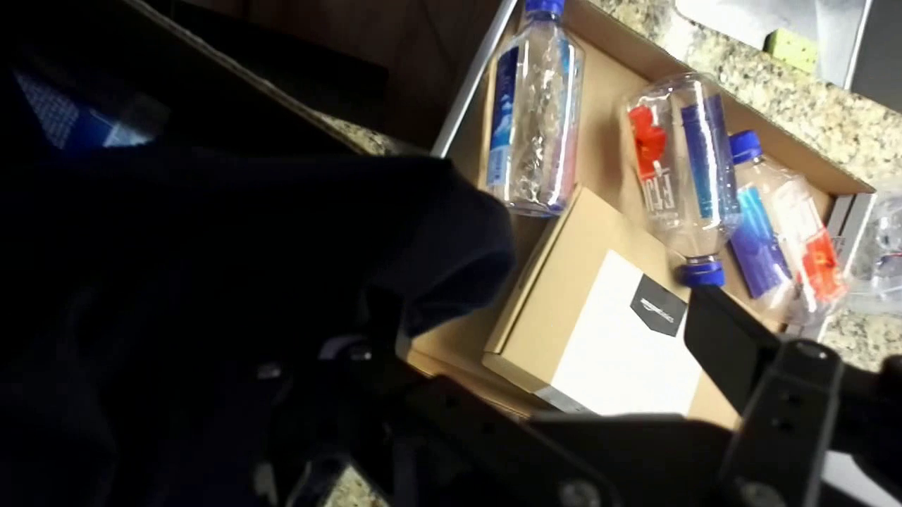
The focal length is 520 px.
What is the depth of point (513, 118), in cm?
39.1
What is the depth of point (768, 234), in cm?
47.4
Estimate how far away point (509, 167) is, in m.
0.39
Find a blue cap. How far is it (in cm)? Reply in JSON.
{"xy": [700, 275], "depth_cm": 44.3}
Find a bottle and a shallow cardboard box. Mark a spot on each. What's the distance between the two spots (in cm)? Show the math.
Bottle: pixel (530, 178), depth ≈ 39.0 cm
Shallow cardboard box: pixel (628, 62), depth ≈ 46.0 cm
Gap across the image ≈ 14.9 cm
Depth gap = 46.0 − 39.0 = 7.0 cm
Distance = √(gap across the image² + depth gap²) = √(14.9² + 7.0²) = 16.5 cm
